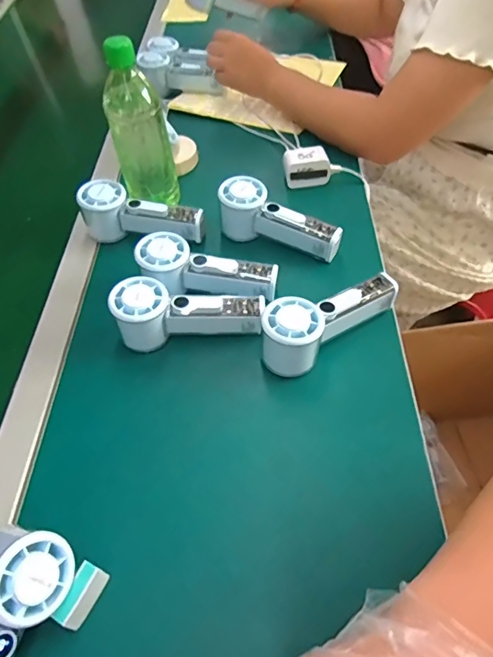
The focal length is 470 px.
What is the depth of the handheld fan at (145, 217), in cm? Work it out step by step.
Opposite edges: (79, 211), (203, 211)
Actual span ≈ 15.4 cm
Span in the image = 203 - 79 = 124 px
Distance = focal length × actual span / span in the image = 470 × 15.4 / 124 = 58.4 cm
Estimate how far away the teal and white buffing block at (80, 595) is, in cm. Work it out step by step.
Opposite edges: (97, 567), (63, 628)
Actual span ≈ 5.1 cm
Span in the image = √((97 - 63)² + (628 - 567)²) = 70 px
Distance = focal length × actual span / span in the image = 470 × 5.1 / 70 = 34.2 cm
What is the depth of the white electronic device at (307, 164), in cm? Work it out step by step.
Opposite edges: (283, 170), (330, 163)
Actual span ≈ 6.5 cm
Span in the image = √((330 - 283)² + (170 - 163)²) = 48 px
Distance = focal length × actual span / span in the image = 470 × 6.5 / 48 = 63.6 cm
